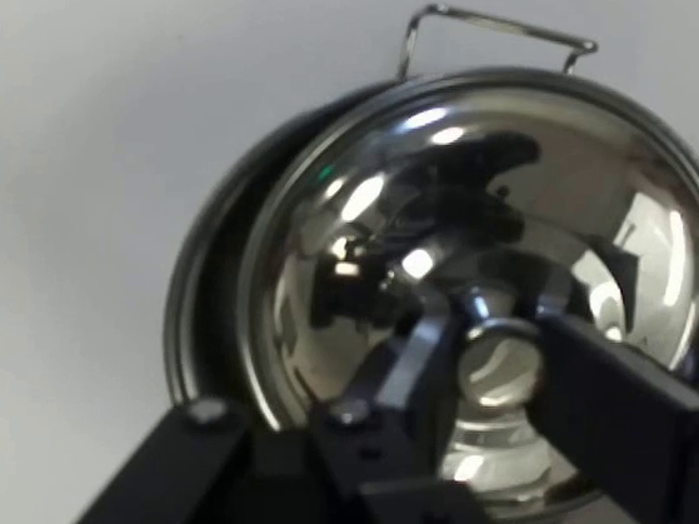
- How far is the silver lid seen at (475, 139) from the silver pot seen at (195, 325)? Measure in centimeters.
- 6.8 centimetres.
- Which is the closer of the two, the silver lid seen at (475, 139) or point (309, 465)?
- Point (309, 465).
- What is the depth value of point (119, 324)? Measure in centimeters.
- 22.0 centimetres.
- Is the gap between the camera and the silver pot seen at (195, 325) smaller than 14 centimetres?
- No.
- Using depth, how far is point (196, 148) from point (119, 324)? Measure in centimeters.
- 4.7 centimetres.
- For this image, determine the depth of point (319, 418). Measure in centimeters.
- 12.2 centimetres.
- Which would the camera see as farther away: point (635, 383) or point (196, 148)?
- Point (196, 148).
